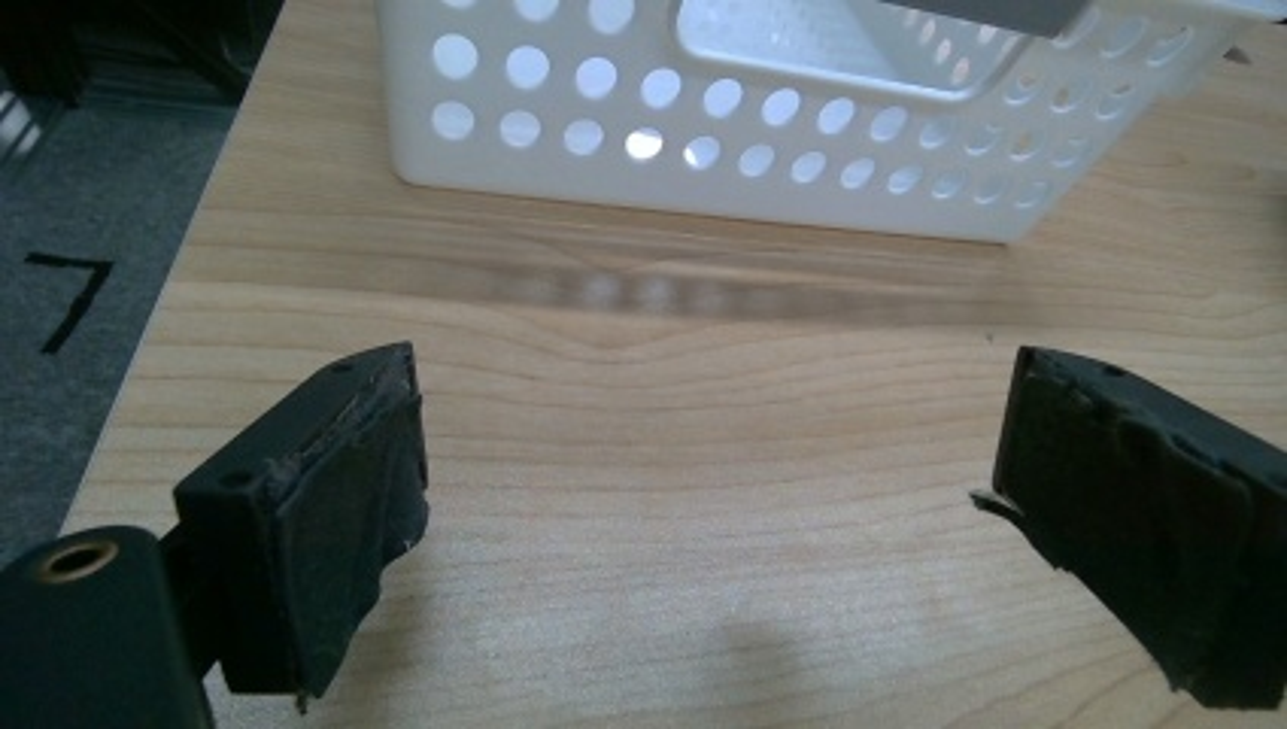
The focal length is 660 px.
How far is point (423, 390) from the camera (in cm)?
13.2
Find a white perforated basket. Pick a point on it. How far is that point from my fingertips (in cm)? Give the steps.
Where the fingertips would meet: pixel (699, 408), depth ≈ 11.4 cm
White perforated basket: pixel (869, 113), depth ≈ 16.3 cm
Forward = object depth - fingertip depth = 16.3 - 11.4 = 4.9 cm
Right of the fingertips ≈ 4.6 cm
Down from the fingertips ≈ -7.0 cm
Distance = √(forward² + right² + down²) = √(4.9² + 4.6² + (-7.0)²) = 9.7 cm
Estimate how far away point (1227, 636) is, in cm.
6.4
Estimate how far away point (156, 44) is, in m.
1.130
